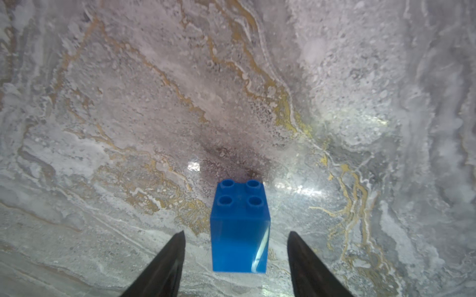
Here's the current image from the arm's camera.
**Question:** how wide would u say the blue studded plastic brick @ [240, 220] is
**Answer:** approximately 31 mm

